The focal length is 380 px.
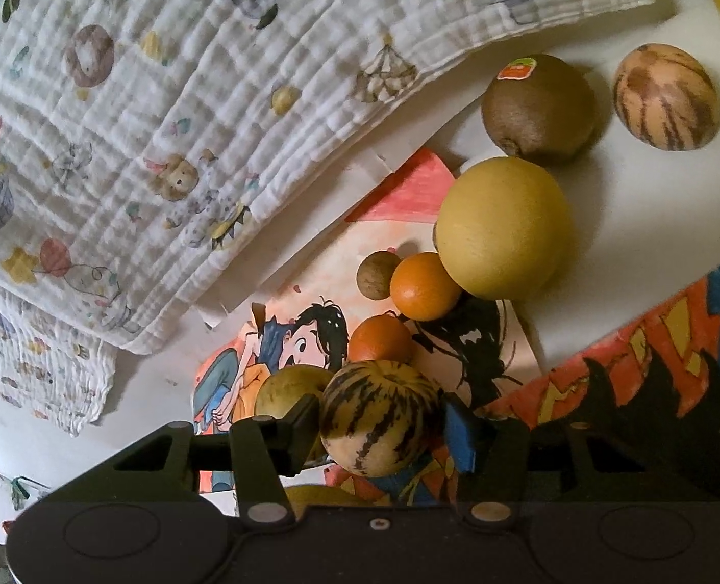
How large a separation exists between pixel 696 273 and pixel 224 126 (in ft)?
0.739

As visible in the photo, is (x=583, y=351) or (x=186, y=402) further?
(x=186, y=402)

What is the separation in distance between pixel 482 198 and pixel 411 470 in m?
0.125

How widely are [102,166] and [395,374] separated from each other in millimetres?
201

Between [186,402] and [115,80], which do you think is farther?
[186,402]

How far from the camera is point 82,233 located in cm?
19.6

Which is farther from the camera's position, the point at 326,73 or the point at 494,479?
the point at 326,73

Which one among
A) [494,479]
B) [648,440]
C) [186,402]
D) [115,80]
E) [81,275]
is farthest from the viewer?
[186,402]

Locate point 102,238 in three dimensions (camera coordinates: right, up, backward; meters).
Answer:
(-0.166, 0.036, -0.203)

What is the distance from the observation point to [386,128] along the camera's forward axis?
199mm

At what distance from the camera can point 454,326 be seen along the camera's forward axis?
0.184m

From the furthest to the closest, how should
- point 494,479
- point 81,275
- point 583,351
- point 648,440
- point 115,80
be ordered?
point 81,275
point 115,80
point 583,351
point 648,440
point 494,479

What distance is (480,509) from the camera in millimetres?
53

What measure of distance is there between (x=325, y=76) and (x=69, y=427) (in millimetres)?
748

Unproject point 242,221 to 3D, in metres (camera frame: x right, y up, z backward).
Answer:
(-0.070, 0.042, -0.219)

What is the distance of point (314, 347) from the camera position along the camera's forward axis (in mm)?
271

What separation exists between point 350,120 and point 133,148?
0.403 ft

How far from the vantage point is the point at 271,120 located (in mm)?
180

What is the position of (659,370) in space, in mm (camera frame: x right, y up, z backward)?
(101, -26, -99)

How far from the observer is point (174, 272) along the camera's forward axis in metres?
0.228

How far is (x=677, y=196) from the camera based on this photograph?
11.5 cm

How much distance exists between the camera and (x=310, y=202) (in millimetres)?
232

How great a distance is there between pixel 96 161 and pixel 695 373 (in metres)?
0.300
